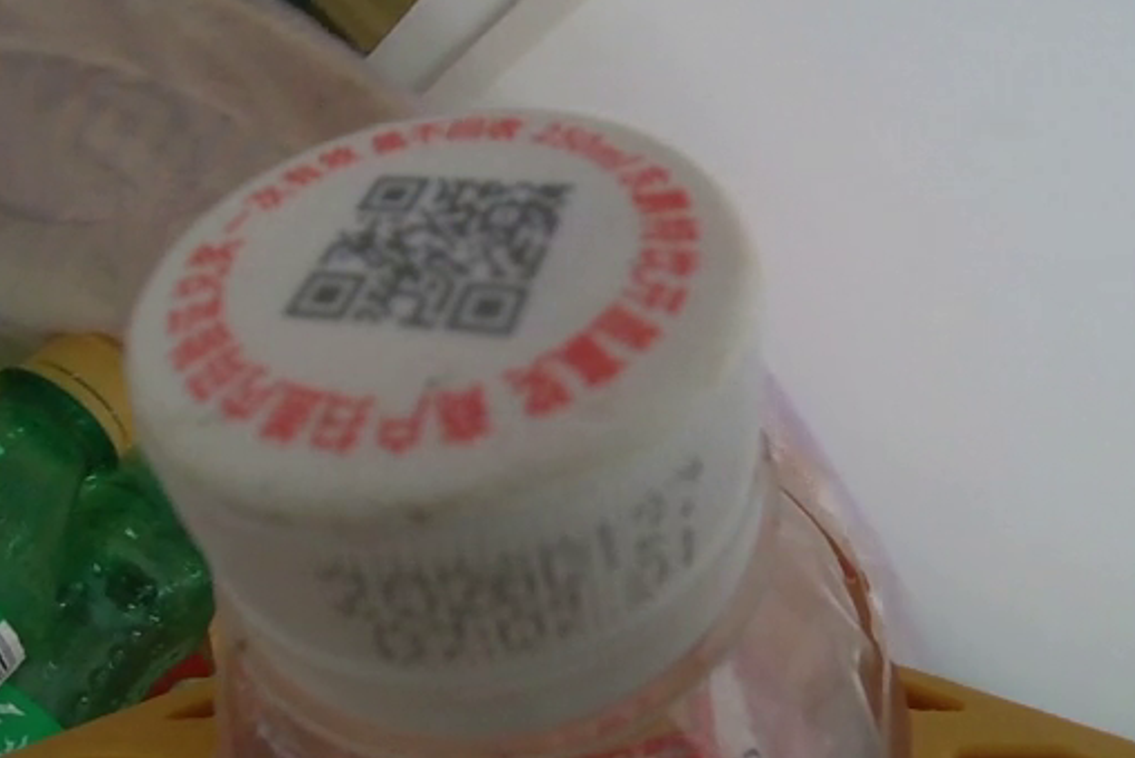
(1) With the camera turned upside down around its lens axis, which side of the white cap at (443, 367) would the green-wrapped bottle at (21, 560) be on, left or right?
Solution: right
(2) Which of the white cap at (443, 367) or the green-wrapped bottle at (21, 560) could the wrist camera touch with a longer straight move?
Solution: the green-wrapped bottle
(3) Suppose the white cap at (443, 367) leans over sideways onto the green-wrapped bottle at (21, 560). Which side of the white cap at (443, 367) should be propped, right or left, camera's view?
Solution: left
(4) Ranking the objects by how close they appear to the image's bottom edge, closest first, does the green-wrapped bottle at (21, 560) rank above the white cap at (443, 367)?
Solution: yes
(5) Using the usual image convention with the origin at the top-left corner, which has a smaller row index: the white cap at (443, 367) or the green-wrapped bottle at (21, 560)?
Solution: the white cap
